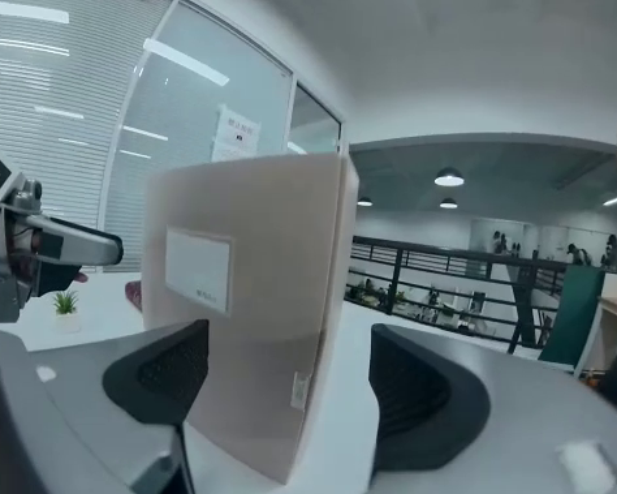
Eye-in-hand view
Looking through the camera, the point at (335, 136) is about 80.3 in away.
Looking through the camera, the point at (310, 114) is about 64.8 in away.
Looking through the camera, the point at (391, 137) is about 75.7 in away.
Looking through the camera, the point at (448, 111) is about 60.5 in away.
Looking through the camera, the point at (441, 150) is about 142.7 in away.
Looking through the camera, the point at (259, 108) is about 46.4 in away.
